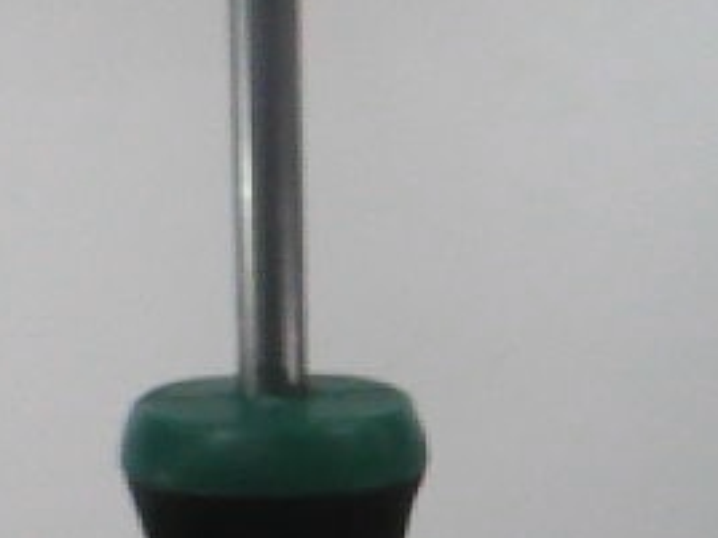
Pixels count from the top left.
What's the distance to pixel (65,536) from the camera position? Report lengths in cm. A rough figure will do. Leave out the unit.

26

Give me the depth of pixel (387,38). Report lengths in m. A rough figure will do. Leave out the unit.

0.30

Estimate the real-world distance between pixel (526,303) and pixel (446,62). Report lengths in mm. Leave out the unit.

58

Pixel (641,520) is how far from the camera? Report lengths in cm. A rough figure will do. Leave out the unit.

28

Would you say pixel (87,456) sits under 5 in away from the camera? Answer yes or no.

no

